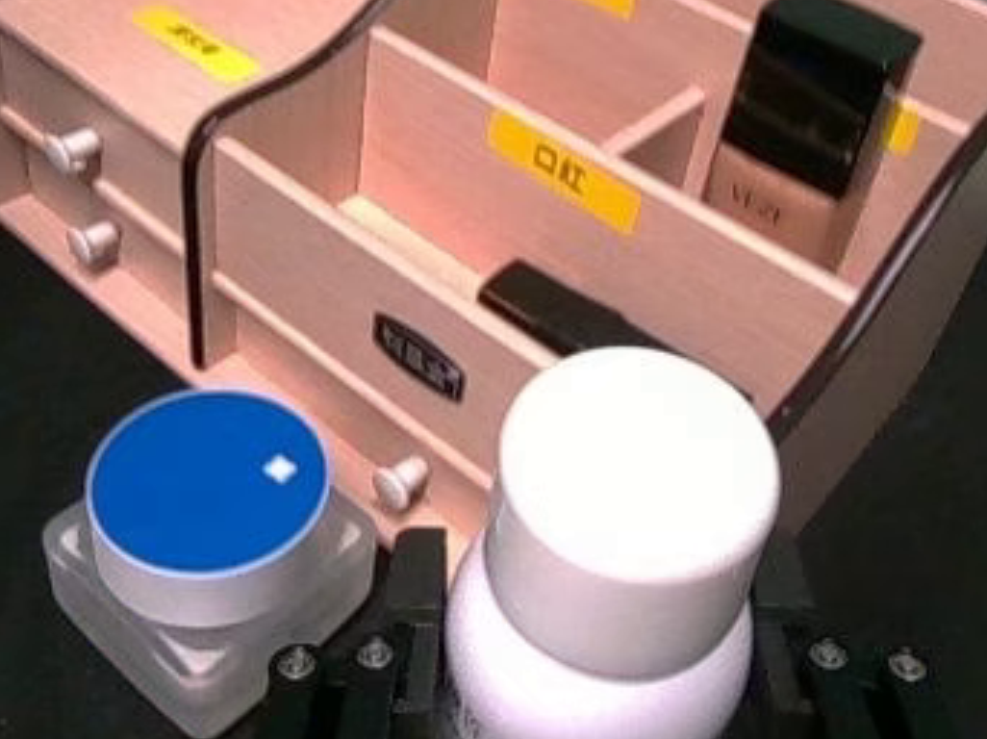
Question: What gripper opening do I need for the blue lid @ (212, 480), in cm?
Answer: 5.3

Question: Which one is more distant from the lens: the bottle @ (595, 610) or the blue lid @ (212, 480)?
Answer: blue lid

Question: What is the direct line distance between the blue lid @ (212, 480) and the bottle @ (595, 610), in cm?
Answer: 15.4

